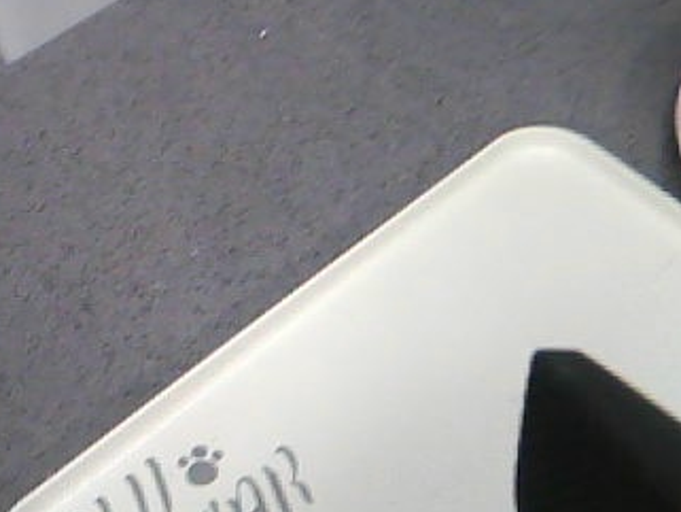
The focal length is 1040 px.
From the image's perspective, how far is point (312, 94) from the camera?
62.4cm

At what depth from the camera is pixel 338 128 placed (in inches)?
23.88

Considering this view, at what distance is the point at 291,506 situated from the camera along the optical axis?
1.588 ft

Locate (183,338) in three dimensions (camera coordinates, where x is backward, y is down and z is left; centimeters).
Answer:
(-53.5, 4.2, 8.0)

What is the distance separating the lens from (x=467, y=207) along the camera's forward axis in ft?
1.838

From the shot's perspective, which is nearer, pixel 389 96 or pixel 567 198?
pixel 567 198

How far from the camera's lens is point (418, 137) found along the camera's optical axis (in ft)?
1.962

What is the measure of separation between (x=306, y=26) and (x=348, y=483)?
0.299 metres

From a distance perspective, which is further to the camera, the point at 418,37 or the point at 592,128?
the point at 418,37

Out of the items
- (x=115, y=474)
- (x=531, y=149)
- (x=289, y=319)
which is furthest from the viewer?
(x=531, y=149)

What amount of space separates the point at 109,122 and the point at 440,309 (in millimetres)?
235

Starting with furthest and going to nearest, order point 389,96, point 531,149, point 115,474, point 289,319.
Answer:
point 389,96 > point 531,149 > point 289,319 > point 115,474

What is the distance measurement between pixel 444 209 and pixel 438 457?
0.133 metres

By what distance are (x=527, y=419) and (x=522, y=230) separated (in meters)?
0.435

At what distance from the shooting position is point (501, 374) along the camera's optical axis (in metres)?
0.512

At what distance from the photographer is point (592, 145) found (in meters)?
0.568

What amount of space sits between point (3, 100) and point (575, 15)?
355mm

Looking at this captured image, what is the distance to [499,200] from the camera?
561 mm

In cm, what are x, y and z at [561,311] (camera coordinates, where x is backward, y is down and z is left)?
(-52.8, 2.6, -10.5)

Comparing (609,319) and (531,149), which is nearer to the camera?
(609,319)

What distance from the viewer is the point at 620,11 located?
25.17 inches

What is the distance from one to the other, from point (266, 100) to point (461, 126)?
0.116 meters

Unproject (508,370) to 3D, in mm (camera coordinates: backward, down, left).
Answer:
(-514, 53, -77)
